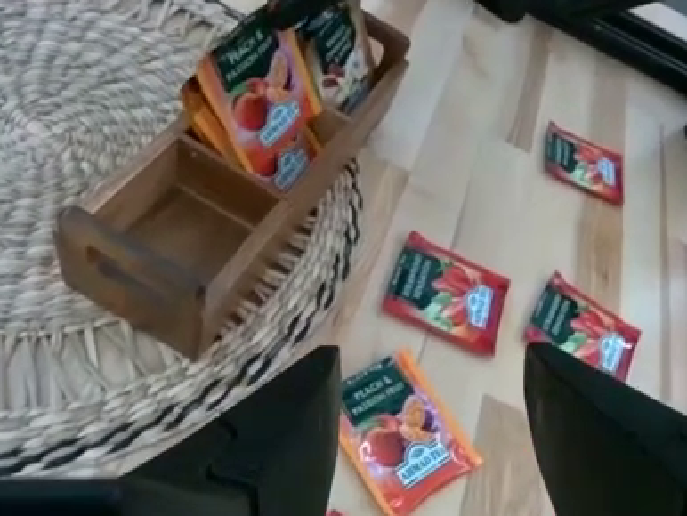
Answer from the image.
Right now, the wooden divided tray near <169, 239> is 9.5 inches from the gripper tips.
